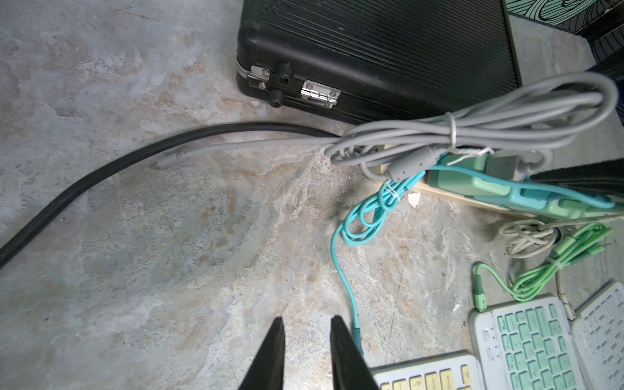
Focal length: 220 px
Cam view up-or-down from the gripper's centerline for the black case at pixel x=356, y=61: up
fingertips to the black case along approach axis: 0.137 m
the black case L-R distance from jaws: 0.038 m to the right
